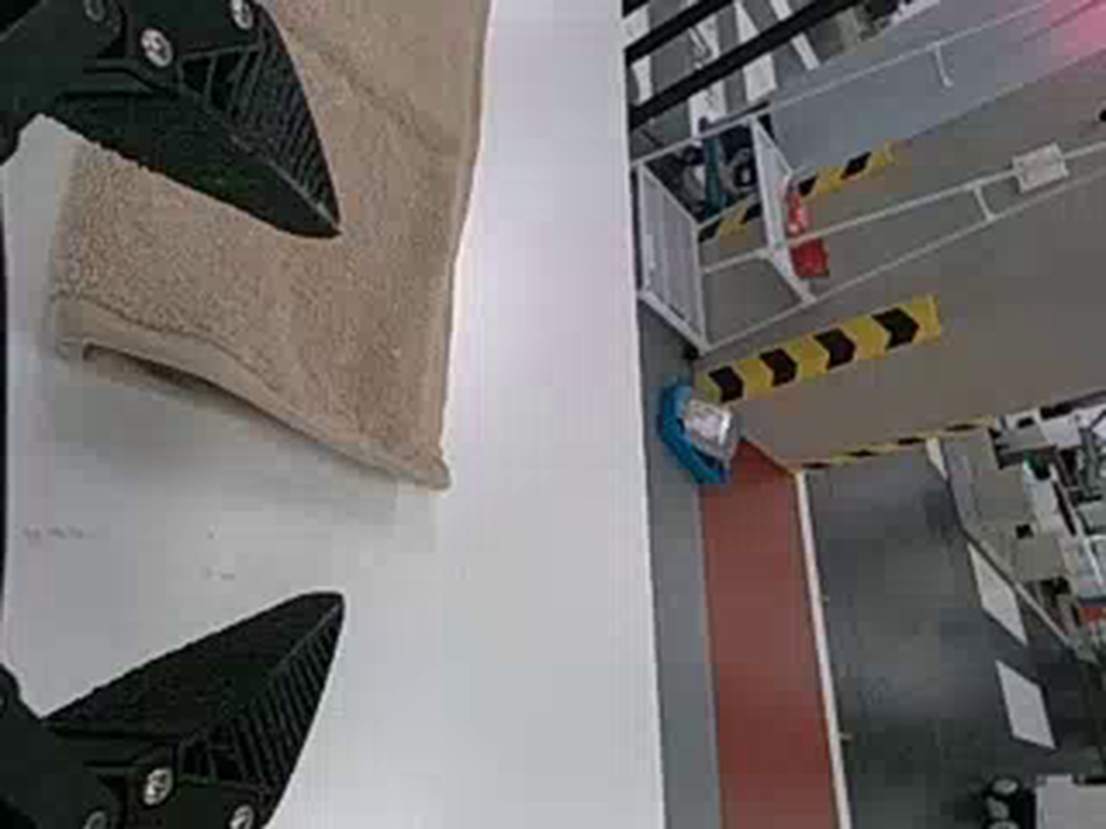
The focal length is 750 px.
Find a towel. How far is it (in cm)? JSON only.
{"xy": [247, 309], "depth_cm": 26.7}
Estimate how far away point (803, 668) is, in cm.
263.8
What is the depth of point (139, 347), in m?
0.228
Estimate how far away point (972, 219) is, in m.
2.163
